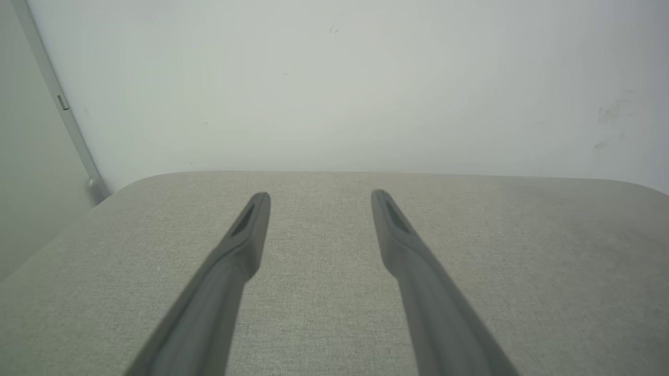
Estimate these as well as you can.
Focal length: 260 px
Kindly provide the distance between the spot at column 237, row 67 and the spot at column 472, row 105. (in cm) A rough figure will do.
Roughly 58 cm.
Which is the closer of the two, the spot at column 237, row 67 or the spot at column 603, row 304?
The spot at column 603, row 304 is closer to the camera.
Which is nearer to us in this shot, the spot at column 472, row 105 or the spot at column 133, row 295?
the spot at column 133, row 295
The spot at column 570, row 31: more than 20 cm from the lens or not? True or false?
True
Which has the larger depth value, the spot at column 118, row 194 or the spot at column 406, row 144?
The spot at column 406, row 144, it's more distant.
